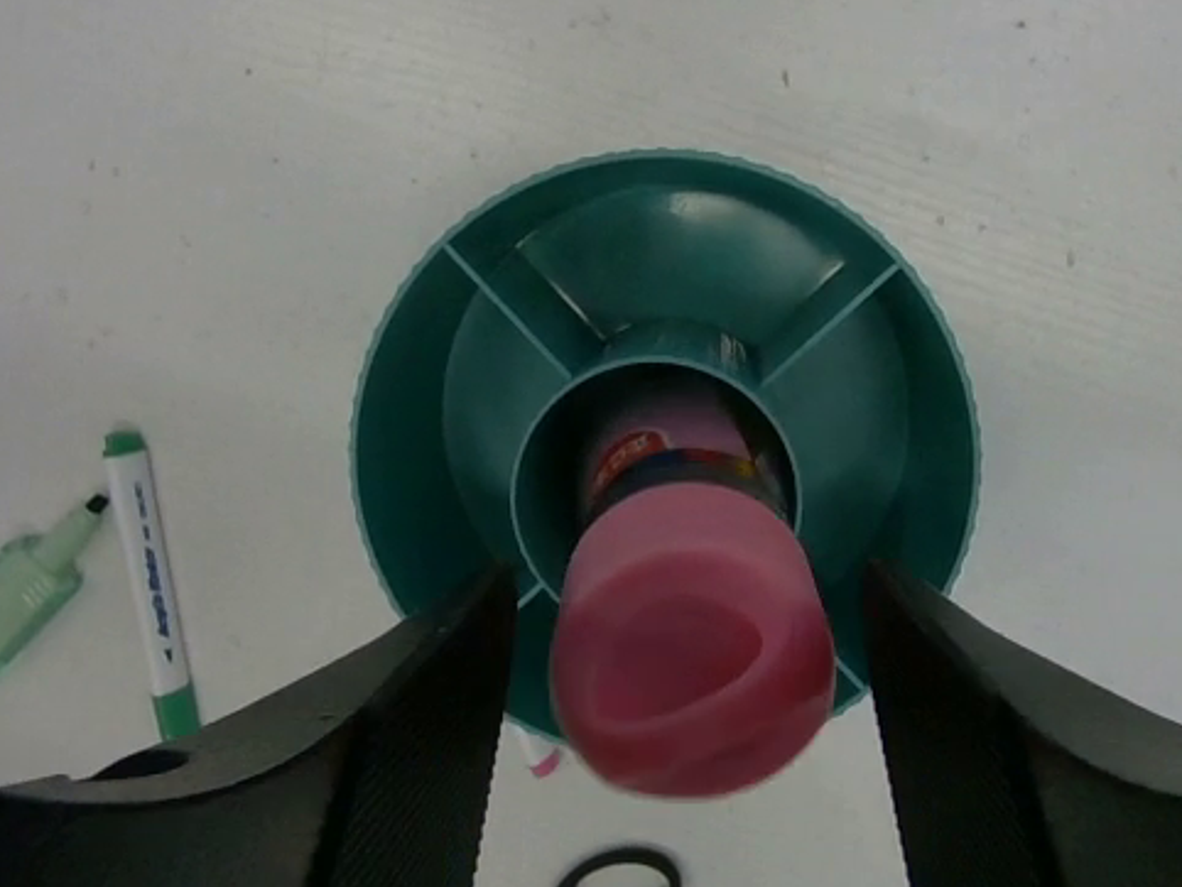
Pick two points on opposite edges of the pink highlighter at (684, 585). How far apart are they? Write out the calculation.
Physical size ≈ 3.7 cm
Endpoints: (569, 565), (822, 610)
Size in the image = √((822 - 569)² + (610 - 565)²) = 257 px
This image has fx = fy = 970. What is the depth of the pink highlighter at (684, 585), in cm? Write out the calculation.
Distance from the camera = focal length · physical size / size in the image = 970 · 3.7 / 257 = 14.0 cm
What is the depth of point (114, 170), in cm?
30.7
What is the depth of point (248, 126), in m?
0.304
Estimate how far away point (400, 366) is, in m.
0.234
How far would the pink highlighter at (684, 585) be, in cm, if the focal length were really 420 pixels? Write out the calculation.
Distance from the camera = focal length · physical size / size in the image = 420 · 3.7 / 257 = 6.0 cm
